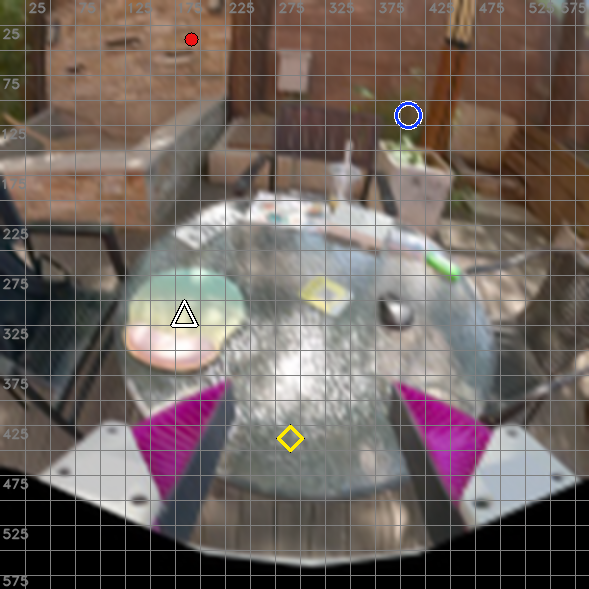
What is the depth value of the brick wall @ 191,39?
Around 2.47 meters.
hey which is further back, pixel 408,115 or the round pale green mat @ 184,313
Pixel 408,115 is the more distant one.
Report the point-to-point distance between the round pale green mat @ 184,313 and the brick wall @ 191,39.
roughly 3.28 meters
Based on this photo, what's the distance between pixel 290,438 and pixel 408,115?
Roughly 3.52 meters in a straight line.
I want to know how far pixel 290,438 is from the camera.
Looks like 0.45 meters.
